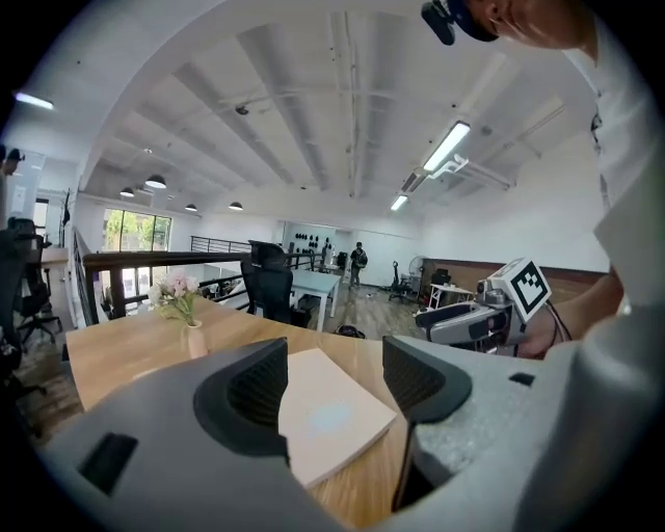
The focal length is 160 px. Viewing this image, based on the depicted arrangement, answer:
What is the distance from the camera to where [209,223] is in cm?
557.5

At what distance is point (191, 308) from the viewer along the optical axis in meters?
0.371

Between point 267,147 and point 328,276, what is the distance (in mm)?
3970

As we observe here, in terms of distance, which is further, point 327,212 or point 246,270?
point 327,212

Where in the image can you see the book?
(330, 418)

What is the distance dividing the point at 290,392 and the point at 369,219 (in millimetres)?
5683

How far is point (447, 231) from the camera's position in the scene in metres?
3.901

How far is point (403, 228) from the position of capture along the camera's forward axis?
17.794ft

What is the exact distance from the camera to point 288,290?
42.54 inches

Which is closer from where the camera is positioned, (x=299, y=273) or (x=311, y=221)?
(x=299, y=273)

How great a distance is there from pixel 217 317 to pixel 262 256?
50.3 centimetres

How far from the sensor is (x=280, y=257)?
1062 millimetres

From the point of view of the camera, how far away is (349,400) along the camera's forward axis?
30.0 cm

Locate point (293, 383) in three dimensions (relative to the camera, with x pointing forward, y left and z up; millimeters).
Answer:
(330, 102, -307)

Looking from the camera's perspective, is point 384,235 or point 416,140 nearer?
point 416,140

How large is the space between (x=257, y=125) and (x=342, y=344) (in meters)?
4.391

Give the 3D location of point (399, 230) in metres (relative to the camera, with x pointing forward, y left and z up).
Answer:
(5.452, -2.401, 1.183)

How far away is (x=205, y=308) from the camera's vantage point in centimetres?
70.8
